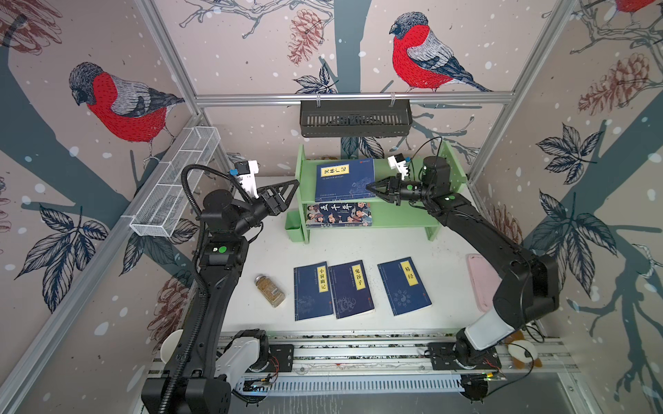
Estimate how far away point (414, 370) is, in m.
0.73
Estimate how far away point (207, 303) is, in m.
0.44
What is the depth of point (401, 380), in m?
0.71
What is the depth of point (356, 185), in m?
0.76
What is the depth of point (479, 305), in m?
0.83
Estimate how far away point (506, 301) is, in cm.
47.2
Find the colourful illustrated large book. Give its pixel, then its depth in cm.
(327, 214), 90.4 cm
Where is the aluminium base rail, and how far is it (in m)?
(362, 361), 0.748 m
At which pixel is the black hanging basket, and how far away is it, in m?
(316, 120), 0.948 m
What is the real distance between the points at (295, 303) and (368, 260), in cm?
29.9
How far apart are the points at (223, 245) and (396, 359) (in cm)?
61.1
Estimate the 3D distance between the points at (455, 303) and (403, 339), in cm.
21.5
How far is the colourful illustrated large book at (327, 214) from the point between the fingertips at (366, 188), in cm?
21.6
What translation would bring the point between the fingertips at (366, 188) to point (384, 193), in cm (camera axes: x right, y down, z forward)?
4.6, 1.7, -4.4
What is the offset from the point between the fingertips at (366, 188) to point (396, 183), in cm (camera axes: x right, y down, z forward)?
7.4, -1.0, -7.3
